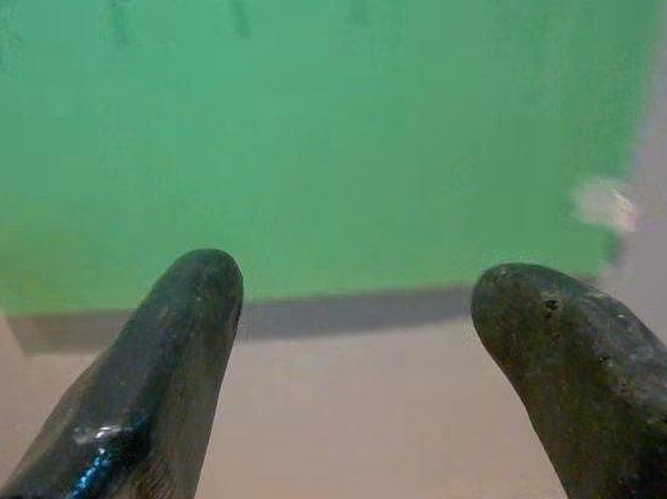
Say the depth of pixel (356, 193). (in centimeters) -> Pixel (356, 193) sits about 43.1 centimeters away.
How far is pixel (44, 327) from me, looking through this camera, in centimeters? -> That's 49.8 centimeters.
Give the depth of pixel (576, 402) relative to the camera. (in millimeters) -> Roughly 72 millimeters.
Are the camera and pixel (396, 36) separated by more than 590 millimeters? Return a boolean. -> false
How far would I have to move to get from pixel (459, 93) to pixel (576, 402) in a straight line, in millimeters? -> My estimate is 356 millimeters.
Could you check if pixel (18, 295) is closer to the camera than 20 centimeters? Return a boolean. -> false
